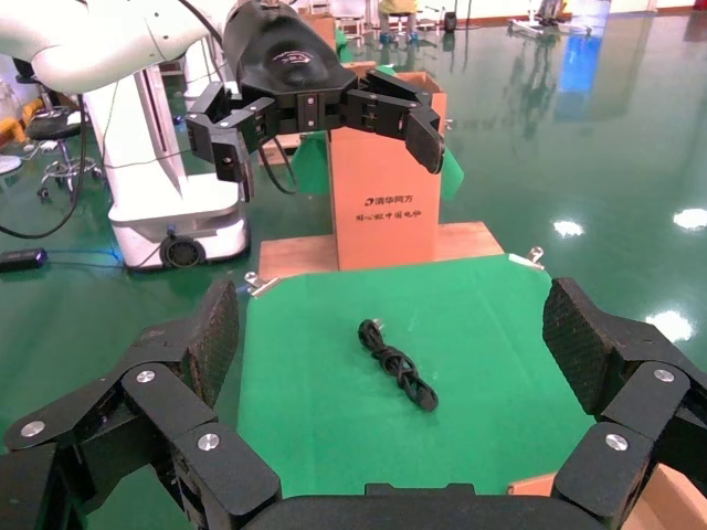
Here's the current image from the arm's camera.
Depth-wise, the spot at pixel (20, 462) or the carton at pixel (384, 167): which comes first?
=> the spot at pixel (20, 462)
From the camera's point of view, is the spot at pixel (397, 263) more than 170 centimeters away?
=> nope
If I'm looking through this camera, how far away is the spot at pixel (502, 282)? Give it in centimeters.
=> about 93 centimeters
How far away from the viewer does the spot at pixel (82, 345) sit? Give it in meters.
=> about 0.83 meters
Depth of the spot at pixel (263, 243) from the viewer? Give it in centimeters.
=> about 109 centimeters
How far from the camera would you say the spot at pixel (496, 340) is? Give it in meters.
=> about 0.79 meters
